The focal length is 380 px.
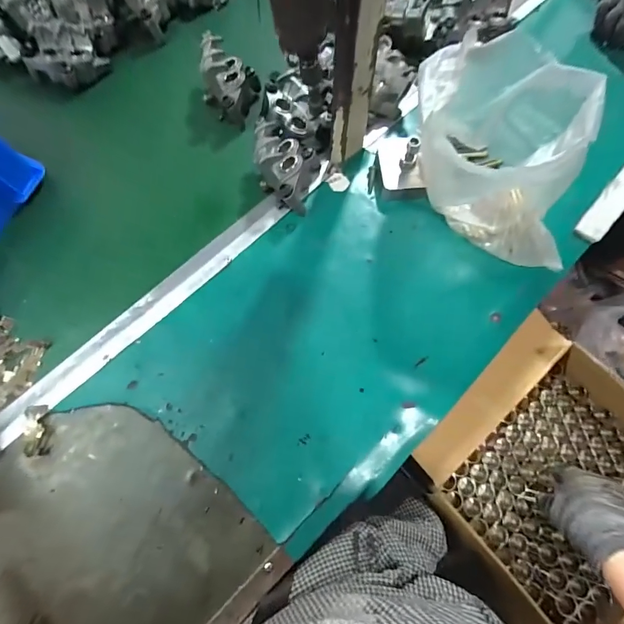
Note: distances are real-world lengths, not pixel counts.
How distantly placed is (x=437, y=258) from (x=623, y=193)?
25.6cm

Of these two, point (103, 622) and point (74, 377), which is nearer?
point (103, 622)

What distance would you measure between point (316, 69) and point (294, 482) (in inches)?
15.34

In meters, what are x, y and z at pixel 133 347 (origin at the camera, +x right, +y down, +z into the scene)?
(-0.202, 0.040, 0.432)

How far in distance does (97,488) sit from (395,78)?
0.604 meters

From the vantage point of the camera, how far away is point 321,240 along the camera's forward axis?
1.556ft

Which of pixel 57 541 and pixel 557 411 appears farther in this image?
pixel 557 411

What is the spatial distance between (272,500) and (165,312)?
23.9cm

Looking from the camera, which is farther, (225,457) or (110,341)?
(110,341)

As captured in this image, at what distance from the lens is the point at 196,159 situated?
0.547 m

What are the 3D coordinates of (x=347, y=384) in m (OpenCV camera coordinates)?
(0.039, 0.079, 0.417)

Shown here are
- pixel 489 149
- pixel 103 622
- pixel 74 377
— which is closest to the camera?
pixel 103 622

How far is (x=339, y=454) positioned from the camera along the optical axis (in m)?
0.395

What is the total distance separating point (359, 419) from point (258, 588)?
0.183 metres

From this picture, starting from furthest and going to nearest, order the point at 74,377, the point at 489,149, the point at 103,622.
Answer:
the point at 489,149 > the point at 74,377 > the point at 103,622

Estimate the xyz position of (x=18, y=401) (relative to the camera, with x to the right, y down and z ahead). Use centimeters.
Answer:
(-31.9, 9.7, 41.5)

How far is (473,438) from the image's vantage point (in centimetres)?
48.8

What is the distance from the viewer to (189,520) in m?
0.375

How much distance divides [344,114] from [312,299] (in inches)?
8.10

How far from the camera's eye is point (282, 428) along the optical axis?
40.0 cm

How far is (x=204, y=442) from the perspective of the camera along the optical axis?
0.399 m

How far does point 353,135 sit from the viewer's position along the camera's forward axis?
1.496 feet

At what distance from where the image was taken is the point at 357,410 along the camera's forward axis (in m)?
0.409
